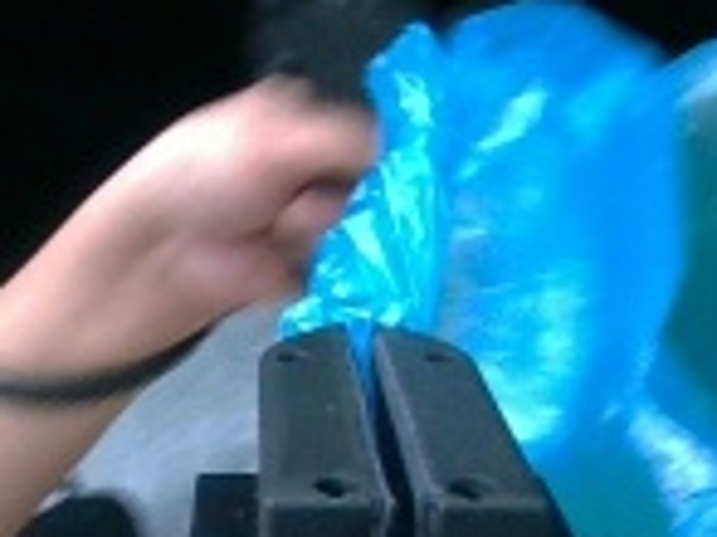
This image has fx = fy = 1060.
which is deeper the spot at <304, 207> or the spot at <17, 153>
The spot at <17, 153>.

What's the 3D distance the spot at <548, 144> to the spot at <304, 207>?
15.2 cm.

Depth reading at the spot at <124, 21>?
118.8 cm.

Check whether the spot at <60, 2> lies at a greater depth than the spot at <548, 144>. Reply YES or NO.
YES.

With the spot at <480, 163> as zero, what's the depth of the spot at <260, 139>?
13.6 cm.

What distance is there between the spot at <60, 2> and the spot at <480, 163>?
108.2 cm.

